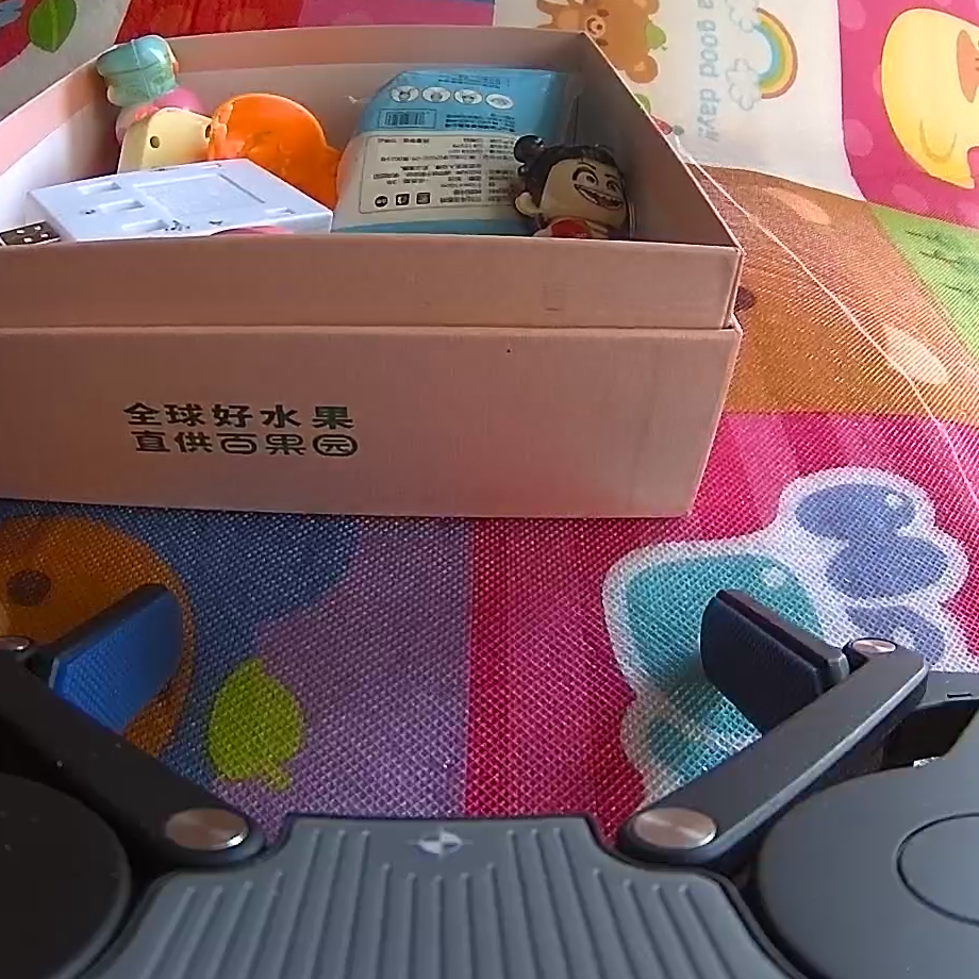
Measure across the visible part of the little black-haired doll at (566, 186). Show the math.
Actual span ≈ 3.1 cm
Opposite edges: (516, 185), (625, 189)
Apparent span = √((625 - 516)² + (189 - 185)²) = 109 px
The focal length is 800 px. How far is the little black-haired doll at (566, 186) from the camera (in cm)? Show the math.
Distance from the camera = focal length · actual span / apparent span = 800 · 3.1 / 109 = 22.8 cm
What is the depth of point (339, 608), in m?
0.160
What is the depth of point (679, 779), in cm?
12.7
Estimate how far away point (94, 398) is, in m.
0.156
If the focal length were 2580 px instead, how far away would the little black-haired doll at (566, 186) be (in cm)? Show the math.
Distance from the camera = focal length · actual span / apparent span = 2580 · 3.1 / 109 = 73.4 cm
